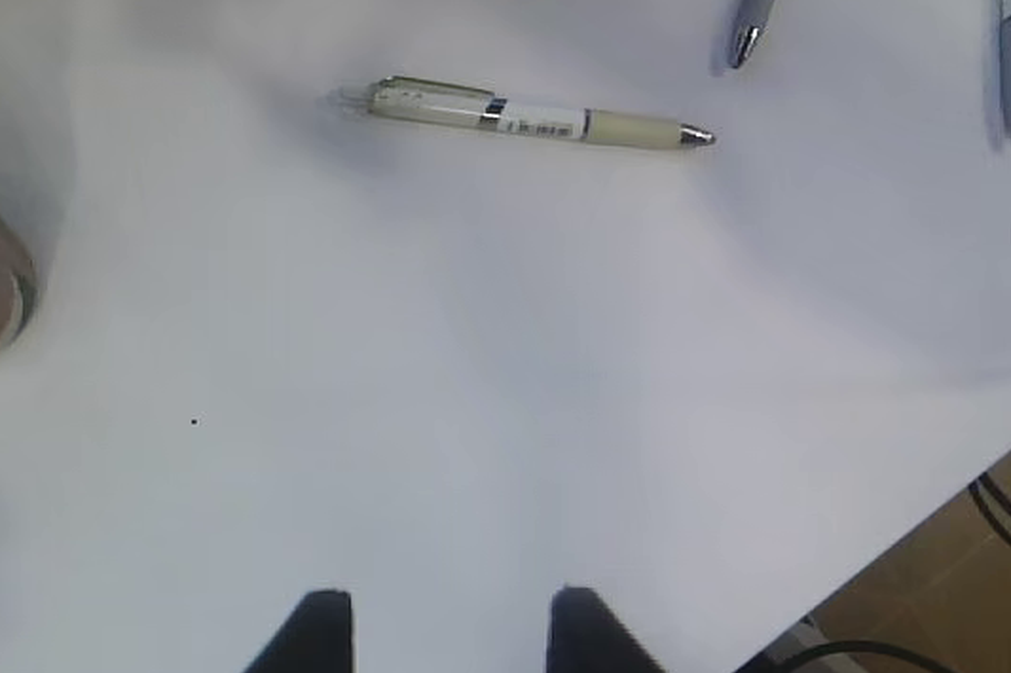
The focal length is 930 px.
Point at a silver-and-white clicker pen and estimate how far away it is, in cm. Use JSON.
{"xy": [399, 99], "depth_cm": 35.1}
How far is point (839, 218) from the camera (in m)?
0.39
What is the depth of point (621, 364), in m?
0.36
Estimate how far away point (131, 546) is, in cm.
33.0
